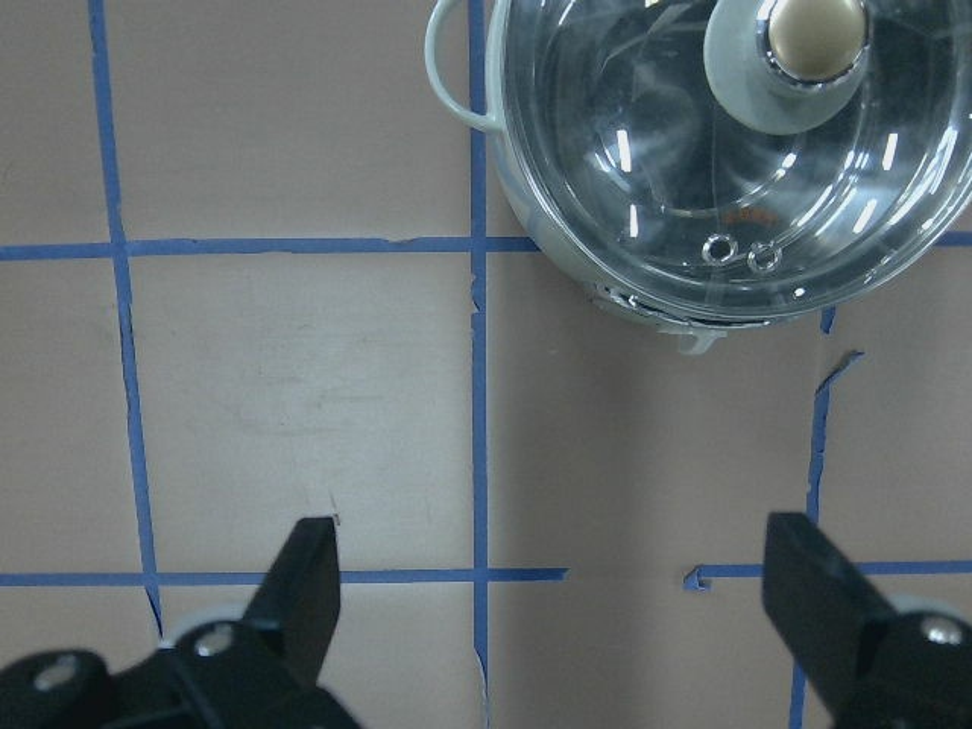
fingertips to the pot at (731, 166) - 5 inches to the right, then 4 inches up, then 11 inches forward
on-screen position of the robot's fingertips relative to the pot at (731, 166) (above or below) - below
